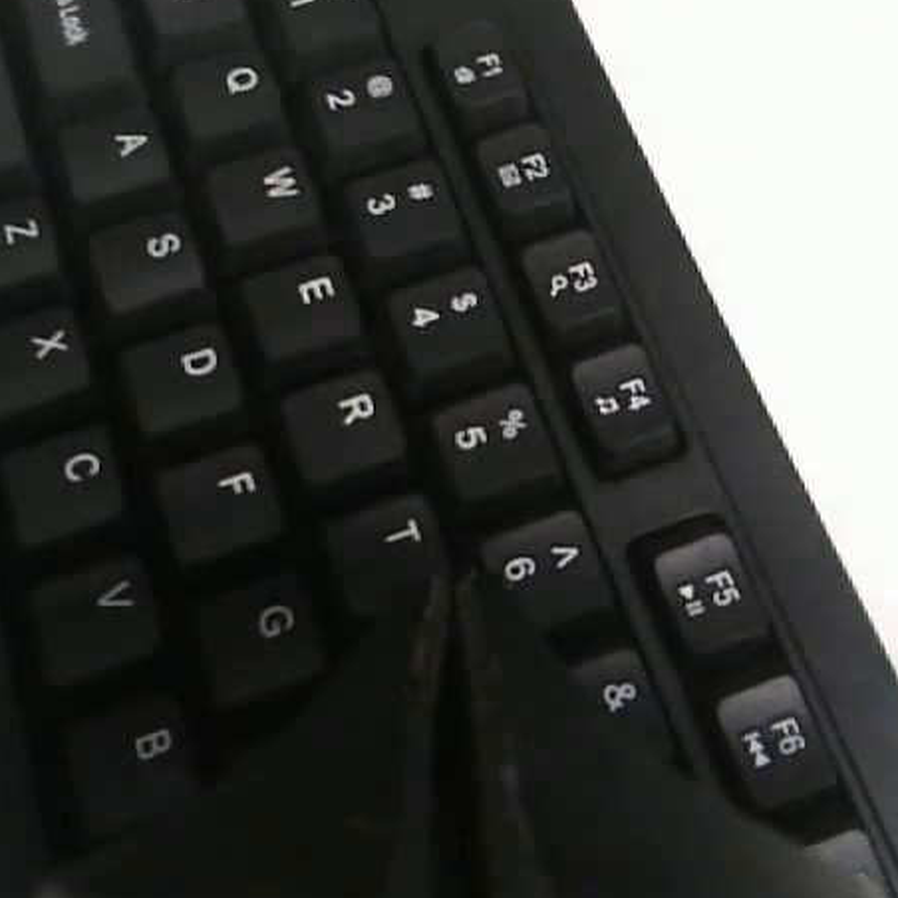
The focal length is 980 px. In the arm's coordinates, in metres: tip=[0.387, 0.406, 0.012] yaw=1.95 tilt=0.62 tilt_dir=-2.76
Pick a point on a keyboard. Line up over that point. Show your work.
Keyboard: at (163, 247)
Going straight down, the gripper lands at: (450, 697)
Gap right in the picture ≈ -0.042 m
Gap up in the picture ≈ 0.062 m
Picture right, in the arm's axes = (cos(yaw), sin(yaw)) = (cos(1.95), sin(1.95)) = (-0.370, 0.929)
Picture up, in the arm's axes = (-sin(yaw), cos(yaw)) = (-0.929, -0.370)
Move = gap right × picture right + gap up × picture up = -0.042 × (-0.370, 0.929) + 0.062 × (-0.929, -0.370) = (-0.042, -0.062) m
New position = tip + move = (0.387, 0.406) + (-0.042, -0.062) = (0.345, 0.344) m
Length of the move = √((-0.042)² + (-0.062)²) = 0.075 m
Already lined up (within 0.02 m)? 0.075 ≥ 0.02, so no
